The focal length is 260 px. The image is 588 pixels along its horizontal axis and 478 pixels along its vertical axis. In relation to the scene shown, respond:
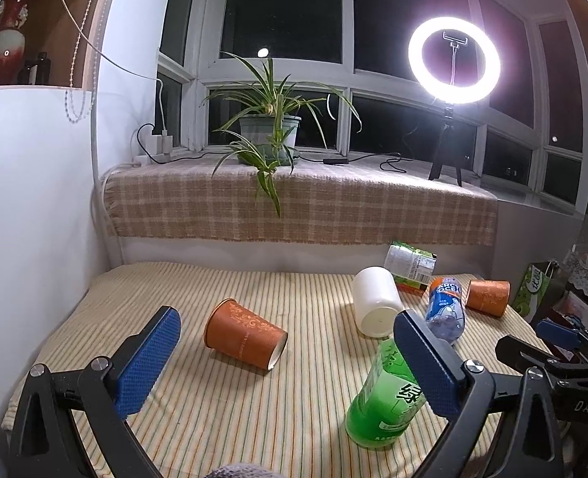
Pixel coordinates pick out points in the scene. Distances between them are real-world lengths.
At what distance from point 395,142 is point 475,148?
2.030 feet

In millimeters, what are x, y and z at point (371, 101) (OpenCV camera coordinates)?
(398, -697, 1125)

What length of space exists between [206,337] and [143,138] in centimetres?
60.1

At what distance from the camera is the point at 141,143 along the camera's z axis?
597 mm

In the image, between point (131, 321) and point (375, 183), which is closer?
point (131, 321)

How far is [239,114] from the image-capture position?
500mm

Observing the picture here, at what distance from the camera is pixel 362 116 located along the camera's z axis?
3.794 feet

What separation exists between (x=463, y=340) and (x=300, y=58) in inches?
49.82

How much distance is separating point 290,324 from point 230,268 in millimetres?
214

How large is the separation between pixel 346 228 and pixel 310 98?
2.982 feet

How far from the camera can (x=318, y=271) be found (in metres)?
0.55

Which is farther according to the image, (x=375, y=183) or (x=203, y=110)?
(x=203, y=110)

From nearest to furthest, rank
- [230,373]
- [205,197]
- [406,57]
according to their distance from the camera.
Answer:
[230,373]
[205,197]
[406,57]

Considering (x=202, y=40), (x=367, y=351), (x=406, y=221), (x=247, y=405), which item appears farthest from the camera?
(x=202, y=40)

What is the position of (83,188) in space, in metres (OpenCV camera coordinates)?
(-0.444, -0.107, 0.398)

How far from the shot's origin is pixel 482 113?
44.07 inches

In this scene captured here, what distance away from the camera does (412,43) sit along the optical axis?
500mm

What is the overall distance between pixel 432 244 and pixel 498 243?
26.0cm

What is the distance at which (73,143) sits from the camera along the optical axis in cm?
34.0

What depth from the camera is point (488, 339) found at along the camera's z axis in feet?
1.06

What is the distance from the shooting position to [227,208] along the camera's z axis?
1.575ft

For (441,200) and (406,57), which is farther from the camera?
(406,57)

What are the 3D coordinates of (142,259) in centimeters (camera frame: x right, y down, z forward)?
(-34.7, 4.8, 51.5)
